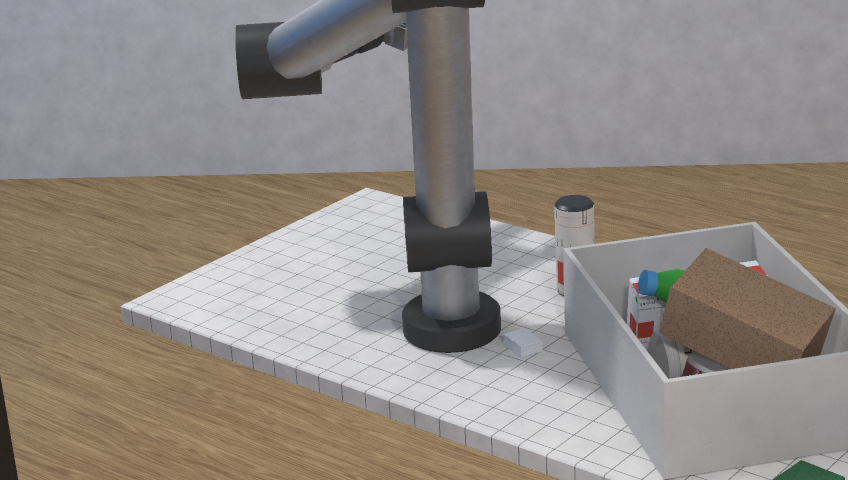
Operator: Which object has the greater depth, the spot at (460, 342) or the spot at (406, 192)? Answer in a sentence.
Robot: Depth comparison of the spot at (460, 342) and the spot at (406, 192): the farther is the spot at (406, 192).
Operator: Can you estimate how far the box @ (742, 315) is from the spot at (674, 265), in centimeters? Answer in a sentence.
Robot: A string stretched from the spot at (674, 265) to the box @ (742, 315) would measure 31 centimetres.
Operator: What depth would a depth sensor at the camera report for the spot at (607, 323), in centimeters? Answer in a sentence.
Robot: Measured from the camera, the spot at (607, 323) is 201 centimetres away.
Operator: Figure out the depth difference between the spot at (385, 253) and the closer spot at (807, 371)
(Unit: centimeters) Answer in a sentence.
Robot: The distance from the camera to the spot at (385, 253) minus the distance to the spot at (807, 371) comes out to 63 centimetres.
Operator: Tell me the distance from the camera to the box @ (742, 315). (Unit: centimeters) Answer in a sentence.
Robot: The camera's distance to the box @ (742, 315) comes out to 189 centimetres.
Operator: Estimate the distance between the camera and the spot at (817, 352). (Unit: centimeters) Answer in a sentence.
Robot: Measured from the camera, the spot at (817, 352) is 194 centimetres away.
